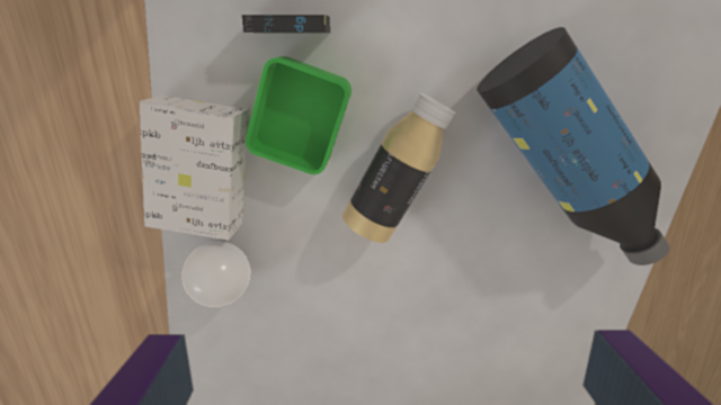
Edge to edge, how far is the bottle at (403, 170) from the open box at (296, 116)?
1.2 inches

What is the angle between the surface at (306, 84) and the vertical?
90 degrees

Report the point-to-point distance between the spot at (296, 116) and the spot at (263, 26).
2.9 inches

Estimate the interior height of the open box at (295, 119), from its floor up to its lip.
0.9 inches

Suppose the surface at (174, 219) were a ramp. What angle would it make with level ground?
0 degrees

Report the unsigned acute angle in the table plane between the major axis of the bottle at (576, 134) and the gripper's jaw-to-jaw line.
50 degrees

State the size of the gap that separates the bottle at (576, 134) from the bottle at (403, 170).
0.8 inches

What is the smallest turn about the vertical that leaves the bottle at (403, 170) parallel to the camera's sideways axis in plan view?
63 degrees

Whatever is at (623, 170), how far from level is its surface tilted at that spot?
17 degrees

